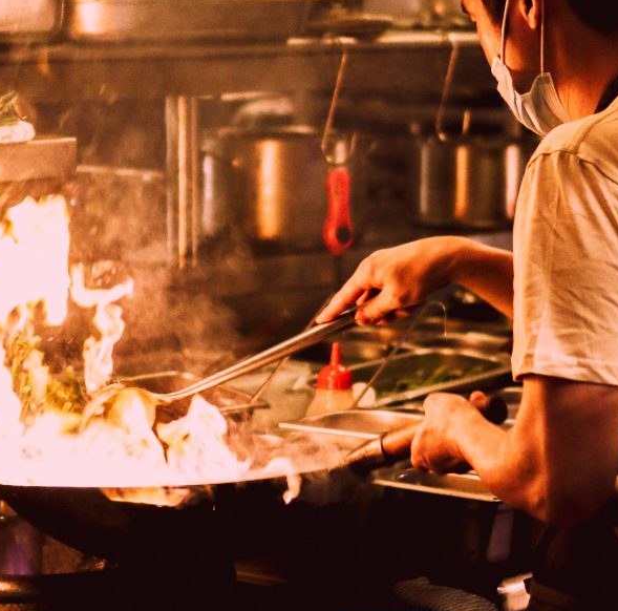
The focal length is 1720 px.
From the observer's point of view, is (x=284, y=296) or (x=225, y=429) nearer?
(x=225, y=429)

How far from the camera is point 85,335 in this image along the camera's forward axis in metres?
3.24

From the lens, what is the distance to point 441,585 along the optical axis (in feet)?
8.84

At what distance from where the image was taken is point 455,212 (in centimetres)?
406

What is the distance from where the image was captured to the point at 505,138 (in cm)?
417

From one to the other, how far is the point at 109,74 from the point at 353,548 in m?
1.02

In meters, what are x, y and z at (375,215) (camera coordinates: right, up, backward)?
(0.17, 0.23, -4.35)

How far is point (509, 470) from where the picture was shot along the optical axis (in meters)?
2.06

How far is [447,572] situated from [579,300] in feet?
2.95

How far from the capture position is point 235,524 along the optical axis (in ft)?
7.97

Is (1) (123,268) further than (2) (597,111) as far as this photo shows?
Yes

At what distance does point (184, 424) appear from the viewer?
109 inches

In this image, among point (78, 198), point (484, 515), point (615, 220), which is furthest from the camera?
point (78, 198)

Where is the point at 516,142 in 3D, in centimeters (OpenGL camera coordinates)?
(51, 40, -419)

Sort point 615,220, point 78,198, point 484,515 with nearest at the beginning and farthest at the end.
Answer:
point 615,220
point 484,515
point 78,198

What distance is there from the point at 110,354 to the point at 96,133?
0.57m

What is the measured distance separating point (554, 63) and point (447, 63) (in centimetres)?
183

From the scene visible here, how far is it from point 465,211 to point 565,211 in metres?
2.08

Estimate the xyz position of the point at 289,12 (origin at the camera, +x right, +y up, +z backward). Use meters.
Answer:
(-0.04, 0.59, -3.45)

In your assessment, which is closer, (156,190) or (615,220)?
(615,220)

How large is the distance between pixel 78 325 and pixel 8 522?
560 millimetres

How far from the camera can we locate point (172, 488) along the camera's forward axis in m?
2.36

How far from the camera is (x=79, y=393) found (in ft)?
9.02
